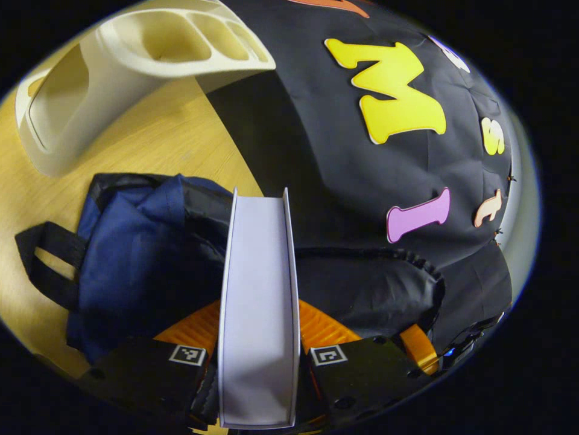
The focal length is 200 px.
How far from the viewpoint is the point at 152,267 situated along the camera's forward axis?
116 mm

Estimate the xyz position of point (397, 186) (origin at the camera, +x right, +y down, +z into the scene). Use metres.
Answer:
(0.309, -0.096, 0.471)

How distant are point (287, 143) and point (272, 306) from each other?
1.392 ft

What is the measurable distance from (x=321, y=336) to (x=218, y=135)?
424mm

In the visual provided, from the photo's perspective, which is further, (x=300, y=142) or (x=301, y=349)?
(x=300, y=142)

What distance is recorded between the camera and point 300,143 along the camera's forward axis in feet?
1.40

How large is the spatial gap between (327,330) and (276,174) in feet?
1.51

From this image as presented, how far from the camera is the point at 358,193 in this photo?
492 millimetres

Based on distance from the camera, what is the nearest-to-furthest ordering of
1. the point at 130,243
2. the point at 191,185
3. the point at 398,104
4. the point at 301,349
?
the point at 301,349, the point at 130,243, the point at 191,185, the point at 398,104

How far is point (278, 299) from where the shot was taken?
9.4cm

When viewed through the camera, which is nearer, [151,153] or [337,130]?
[151,153]

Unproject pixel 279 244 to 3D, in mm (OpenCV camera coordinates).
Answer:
(-6, 20, 119)

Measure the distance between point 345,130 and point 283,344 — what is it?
1.558ft

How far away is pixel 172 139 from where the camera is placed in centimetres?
21.7

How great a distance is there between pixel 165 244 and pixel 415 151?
59.4 centimetres

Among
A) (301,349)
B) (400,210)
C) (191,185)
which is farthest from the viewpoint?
(400,210)

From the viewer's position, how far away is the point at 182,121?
0.24 m

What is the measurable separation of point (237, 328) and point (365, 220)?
1.804 feet

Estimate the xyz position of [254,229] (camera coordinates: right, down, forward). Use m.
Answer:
(-0.023, 0.009, 0.124)

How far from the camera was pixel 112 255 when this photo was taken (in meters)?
0.09

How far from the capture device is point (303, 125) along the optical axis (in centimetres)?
39.5

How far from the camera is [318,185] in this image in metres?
0.50
